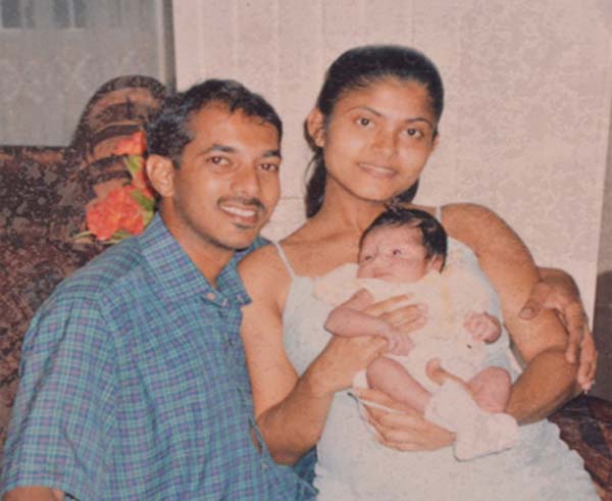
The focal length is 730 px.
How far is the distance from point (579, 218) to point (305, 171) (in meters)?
0.64

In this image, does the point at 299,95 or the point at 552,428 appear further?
the point at 299,95

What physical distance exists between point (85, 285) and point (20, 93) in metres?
2.78

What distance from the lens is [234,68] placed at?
1.62m

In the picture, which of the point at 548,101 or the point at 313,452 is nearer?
the point at 313,452

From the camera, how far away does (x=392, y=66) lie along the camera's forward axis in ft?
3.79

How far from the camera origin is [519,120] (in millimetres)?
1615

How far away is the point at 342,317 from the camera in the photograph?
3.53 ft

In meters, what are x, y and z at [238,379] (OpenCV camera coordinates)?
(-0.11, 0.20, 1.15)

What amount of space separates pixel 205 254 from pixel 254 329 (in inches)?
5.8

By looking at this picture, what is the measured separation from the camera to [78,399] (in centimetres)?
92

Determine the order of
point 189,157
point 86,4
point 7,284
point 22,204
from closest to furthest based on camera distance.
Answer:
point 189,157
point 7,284
point 22,204
point 86,4

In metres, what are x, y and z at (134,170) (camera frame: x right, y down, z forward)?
(-0.34, -0.16, 1.45)

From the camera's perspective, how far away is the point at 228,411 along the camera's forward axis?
3.53 feet

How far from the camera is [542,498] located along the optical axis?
109 cm

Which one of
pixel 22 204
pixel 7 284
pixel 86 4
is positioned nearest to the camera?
pixel 7 284

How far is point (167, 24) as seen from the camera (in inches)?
124

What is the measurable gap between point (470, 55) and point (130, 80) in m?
0.83

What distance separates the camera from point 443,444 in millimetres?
1063

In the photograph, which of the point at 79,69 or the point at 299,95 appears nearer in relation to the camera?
the point at 299,95

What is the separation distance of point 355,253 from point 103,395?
0.46m

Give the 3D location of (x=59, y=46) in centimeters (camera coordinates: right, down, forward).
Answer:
(-110, -91, 323)

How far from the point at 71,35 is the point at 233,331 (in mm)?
2504
